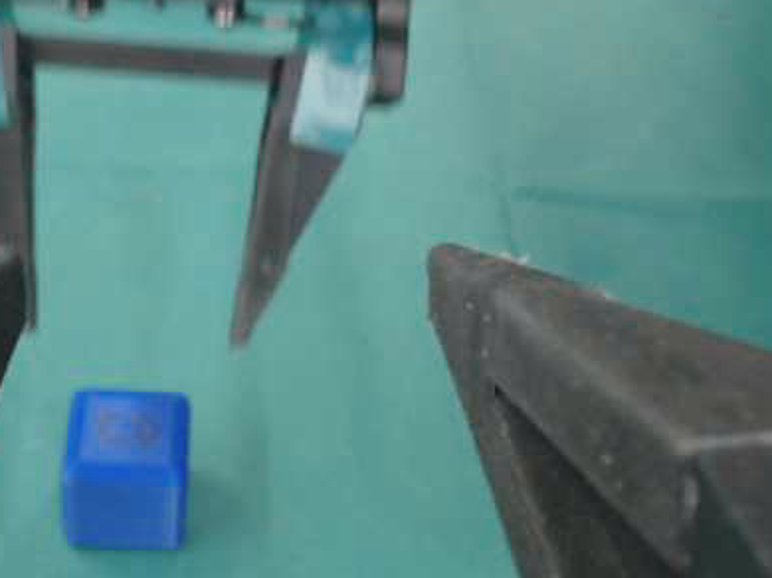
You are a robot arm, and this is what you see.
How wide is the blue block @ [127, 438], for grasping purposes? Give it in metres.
Just about 0.038 m.
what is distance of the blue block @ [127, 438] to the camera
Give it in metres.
0.406 m or so.
